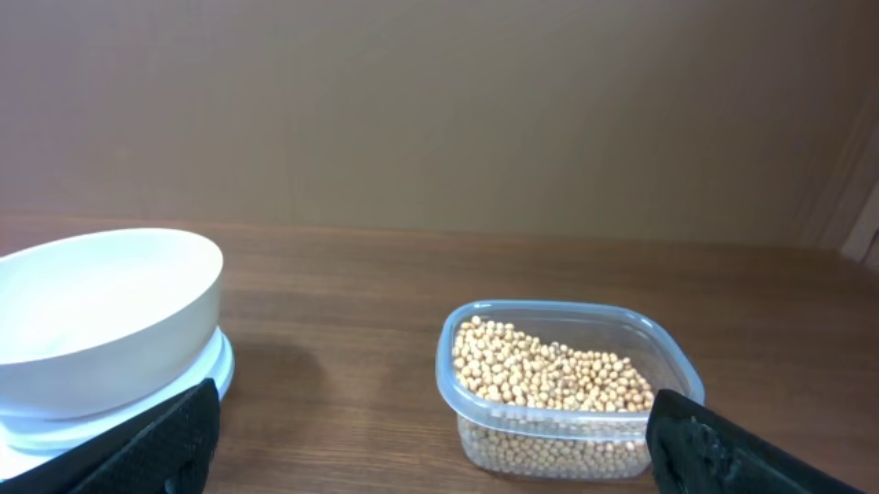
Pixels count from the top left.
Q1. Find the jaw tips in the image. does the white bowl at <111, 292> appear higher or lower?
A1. In the image, the white bowl at <111, 292> appears higher than the jaw tips.

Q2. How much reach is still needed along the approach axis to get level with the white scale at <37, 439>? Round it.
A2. Close to 12 cm.

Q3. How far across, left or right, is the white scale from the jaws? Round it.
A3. Looks like 23 cm left.

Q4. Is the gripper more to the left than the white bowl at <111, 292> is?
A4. No

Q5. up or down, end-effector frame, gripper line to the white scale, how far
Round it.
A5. Jog 14 cm down.

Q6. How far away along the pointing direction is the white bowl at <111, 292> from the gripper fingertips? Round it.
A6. 24 cm or so.

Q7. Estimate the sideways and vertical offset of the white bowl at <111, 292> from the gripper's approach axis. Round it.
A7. Go 27 cm left and 11 cm down.

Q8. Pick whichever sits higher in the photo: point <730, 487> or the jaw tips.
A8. In the photo, the jaw tips appear higher than point <730, 487>.

